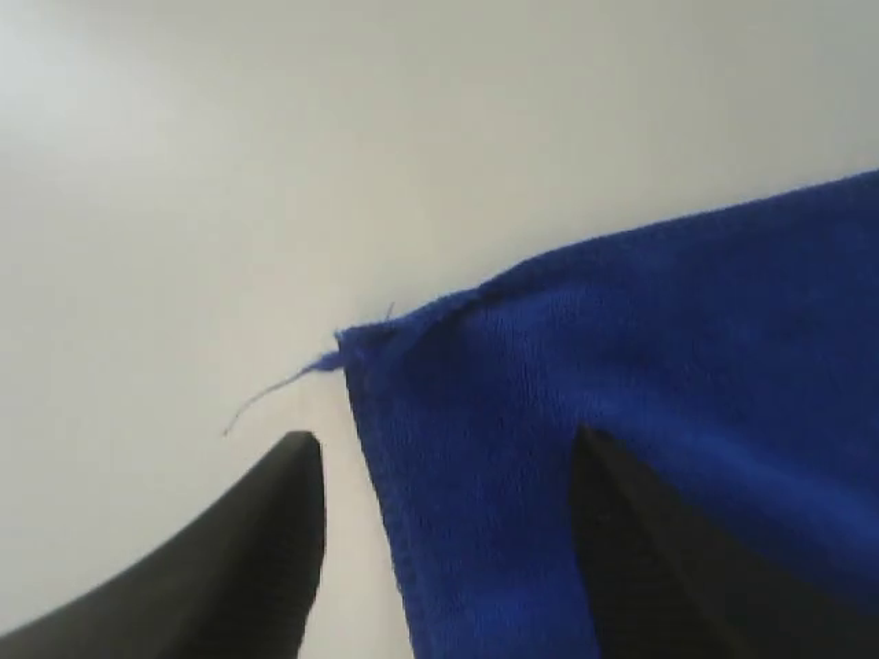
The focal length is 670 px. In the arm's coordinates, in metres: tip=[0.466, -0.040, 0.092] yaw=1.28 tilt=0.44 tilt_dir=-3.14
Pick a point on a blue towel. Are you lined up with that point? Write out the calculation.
Blue towel: pixel (712, 337)
Where the gripper would land: (478, 426)
Error right in the picture: about 0.064 m
Error up in the picture: about 0.026 m
Picture right, in the arm's axes = (cos(yaw), sin(yaw)) = (cos(1.28), sin(1.28)) = (0.287, 0.958)
Picture up, in the arm's axes = (-sin(yaw), cos(yaw)) = (-0.958, 0.287)
Move = error right * picture right + error up * picture up = 0.064 * (0.287, 0.958) + 0.026 * (-0.958, 0.287) = (-0.007, 0.069) m
Goal = tip + move = (0.466, -0.040) + (-0.007, 0.069) = (0.459, 0.029) m
Length of the move = sqrt((-0.007)^2 + 0.069^2) = 0.069 m
Lined up (within 0.02 m)? 0.069 >= 0.02, so no
